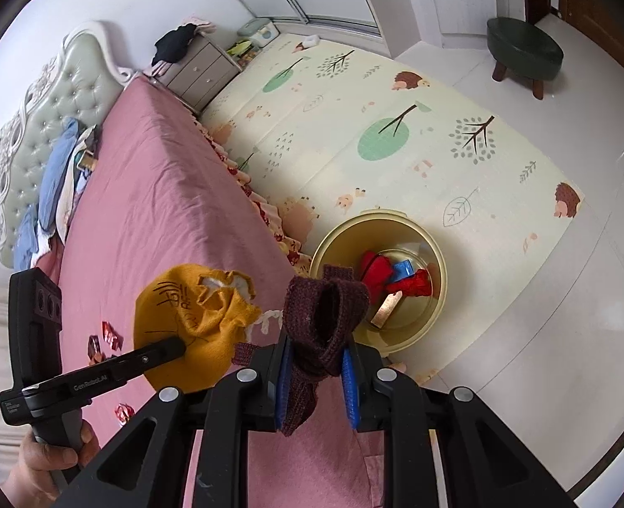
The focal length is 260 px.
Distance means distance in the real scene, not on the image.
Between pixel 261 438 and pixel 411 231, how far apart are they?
1.516 feet

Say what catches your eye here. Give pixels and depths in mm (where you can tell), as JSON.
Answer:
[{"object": "nightstand", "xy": [199, 69], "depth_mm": 1168}, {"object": "orange pouch", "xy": [181, 316], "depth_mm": 177}, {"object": "beige round bin", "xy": [349, 241], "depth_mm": 592}, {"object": "patterned play mat", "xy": [398, 128], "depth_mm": 807}, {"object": "padded headboard", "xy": [52, 107]}, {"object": "dark green stool", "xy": [523, 44]}]

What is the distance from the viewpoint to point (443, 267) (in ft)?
1.408

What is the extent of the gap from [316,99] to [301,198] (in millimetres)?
498

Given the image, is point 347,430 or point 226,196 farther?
point 226,196

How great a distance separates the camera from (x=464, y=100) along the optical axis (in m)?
0.710

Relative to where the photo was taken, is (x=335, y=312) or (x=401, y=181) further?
(x=401, y=181)

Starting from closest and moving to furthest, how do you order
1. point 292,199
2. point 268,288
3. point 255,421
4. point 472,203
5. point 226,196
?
point 255,421, point 268,288, point 226,196, point 472,203, point 292,199

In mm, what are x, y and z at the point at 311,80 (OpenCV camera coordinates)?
(-3, -850, 1045)

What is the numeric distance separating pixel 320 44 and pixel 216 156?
0.992 m

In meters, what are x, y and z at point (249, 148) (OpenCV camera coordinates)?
(-0.292, -0.492, 1.096)

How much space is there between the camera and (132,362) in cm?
13.3

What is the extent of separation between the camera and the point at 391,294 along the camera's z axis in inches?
25.94

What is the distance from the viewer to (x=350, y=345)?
94mm

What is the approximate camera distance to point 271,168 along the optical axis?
3.309ft

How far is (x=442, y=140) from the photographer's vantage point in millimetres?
729

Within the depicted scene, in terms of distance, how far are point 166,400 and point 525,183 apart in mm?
933

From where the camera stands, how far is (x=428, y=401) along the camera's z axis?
0.065 metres
